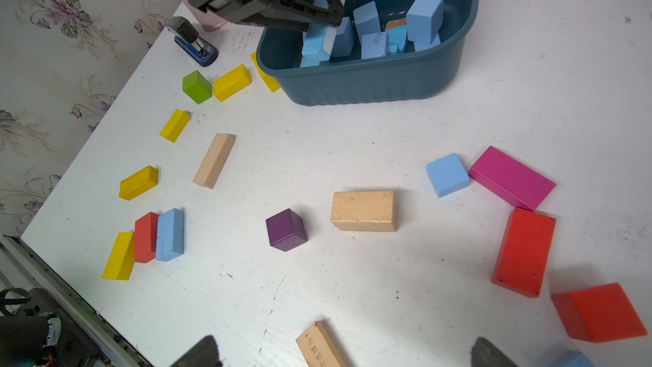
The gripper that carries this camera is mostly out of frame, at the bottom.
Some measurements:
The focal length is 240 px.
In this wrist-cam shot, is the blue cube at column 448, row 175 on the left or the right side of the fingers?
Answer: right
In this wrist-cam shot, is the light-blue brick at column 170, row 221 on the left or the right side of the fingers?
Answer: left
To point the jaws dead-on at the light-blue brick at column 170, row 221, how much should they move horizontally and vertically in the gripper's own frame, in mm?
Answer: left: 233 / down: 63
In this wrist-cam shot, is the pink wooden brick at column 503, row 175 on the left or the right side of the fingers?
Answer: right
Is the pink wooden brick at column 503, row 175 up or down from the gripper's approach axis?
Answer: up
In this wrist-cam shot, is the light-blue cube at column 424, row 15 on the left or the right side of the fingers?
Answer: right
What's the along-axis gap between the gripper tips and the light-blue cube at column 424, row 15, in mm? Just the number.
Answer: 257
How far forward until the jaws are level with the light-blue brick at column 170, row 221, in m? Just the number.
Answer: 0.216
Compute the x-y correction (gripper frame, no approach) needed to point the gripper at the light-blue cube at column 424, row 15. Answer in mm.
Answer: right: 82 / up: 149
